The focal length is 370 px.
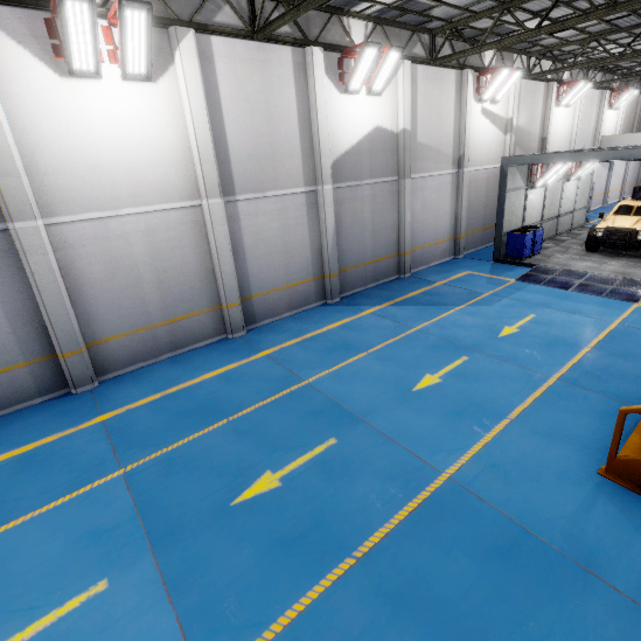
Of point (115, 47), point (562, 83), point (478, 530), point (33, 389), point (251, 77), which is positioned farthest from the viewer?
point (562, 83)

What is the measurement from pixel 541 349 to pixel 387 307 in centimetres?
496

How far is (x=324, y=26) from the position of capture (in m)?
10.8

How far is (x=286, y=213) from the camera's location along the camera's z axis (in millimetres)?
11787

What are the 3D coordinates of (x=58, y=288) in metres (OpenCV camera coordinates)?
(-5.84, -0.73, 8.61)

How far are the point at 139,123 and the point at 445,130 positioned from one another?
12.0m

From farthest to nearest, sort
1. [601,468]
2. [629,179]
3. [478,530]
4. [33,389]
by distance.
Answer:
[629,179] > [33,389] > [601,468] > [478,530]

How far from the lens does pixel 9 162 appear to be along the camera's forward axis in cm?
753

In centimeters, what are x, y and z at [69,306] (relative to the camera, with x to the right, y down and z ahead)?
(-577, -35, 886)

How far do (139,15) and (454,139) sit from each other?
12.8 metres

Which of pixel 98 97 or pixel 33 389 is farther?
pixel 33 389

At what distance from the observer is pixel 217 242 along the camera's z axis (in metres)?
10.5

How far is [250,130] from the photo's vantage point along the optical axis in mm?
10383

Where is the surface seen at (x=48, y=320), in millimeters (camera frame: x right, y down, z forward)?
(-6102, -27, 8680)

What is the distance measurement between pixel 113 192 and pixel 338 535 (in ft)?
28.4

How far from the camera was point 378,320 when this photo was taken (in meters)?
11.9

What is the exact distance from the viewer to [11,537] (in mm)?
5852

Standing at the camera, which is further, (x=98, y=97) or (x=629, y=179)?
(x=629, y=179)

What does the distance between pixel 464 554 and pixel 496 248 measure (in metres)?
14.6

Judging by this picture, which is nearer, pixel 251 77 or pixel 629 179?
pixel 251 77

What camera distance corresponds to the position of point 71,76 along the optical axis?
7742 mm

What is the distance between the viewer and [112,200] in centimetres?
893

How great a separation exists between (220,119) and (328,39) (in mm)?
4554
